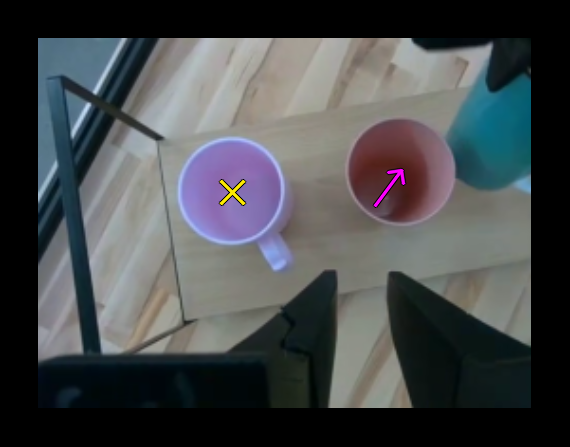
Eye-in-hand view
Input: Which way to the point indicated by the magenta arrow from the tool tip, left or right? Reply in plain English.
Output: Right, I think.
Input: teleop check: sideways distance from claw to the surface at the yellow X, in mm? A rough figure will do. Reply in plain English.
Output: Should be 117 mm to the left.
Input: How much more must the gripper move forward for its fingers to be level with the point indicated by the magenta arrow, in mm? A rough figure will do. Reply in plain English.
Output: About 248 mm along the axis.
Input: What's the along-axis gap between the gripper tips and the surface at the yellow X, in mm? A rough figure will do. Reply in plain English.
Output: Approximately 248 mm.
